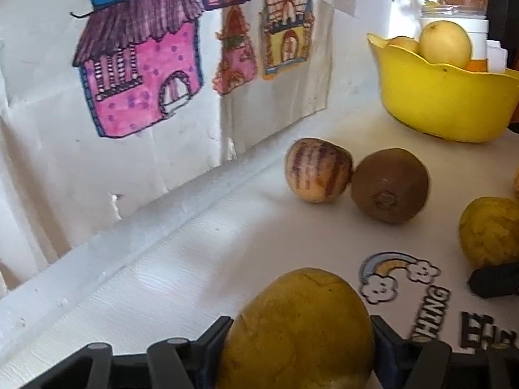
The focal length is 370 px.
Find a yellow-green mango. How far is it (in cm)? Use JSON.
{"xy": [295, 346], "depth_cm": 10.7}
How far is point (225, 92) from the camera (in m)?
0.214
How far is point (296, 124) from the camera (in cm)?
33.0
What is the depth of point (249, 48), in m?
0.222
